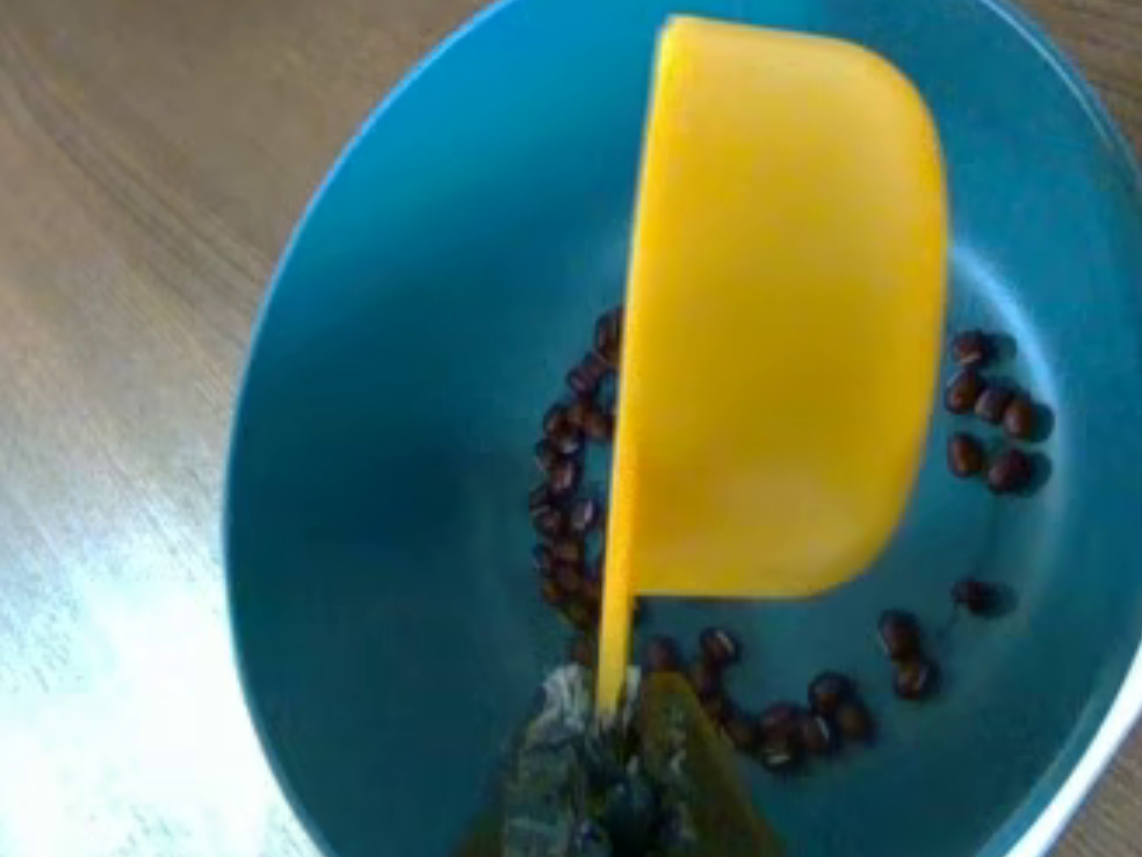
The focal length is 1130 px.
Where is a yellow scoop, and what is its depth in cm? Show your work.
Pixel: (792, 214)
Edges: (758, 597), (809, 35)
Size in pixels = sqrt((809 - 758)^2 + (597 - 35)^2) = 564 px
Actual size ≈ 5.3 cm
Distance = focal length * actual size / size in pixels = 1130 * 5.3 / 564 = 10.6 cm
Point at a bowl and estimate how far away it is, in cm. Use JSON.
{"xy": [450, 269], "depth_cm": 24.6}
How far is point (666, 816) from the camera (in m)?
0.07
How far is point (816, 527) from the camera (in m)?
0.10
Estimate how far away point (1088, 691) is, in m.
0.14
